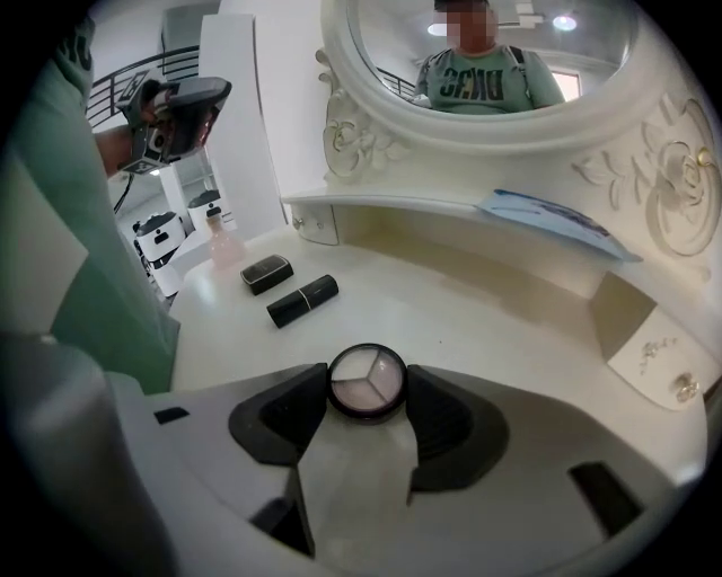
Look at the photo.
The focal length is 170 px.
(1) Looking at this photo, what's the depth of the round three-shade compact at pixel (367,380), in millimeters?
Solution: 92 mm
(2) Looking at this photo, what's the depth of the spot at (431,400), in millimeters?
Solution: 66 mm
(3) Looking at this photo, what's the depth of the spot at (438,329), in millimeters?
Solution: 140 mm
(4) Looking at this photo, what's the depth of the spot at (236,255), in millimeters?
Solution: 306 mm
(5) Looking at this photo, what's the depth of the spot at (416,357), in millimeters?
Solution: 122 mm
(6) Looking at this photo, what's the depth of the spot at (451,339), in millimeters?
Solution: 129 mm
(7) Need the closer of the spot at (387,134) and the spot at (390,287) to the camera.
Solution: the spot at (390,287)
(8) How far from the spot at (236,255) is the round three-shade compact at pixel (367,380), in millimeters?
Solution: 366 mm
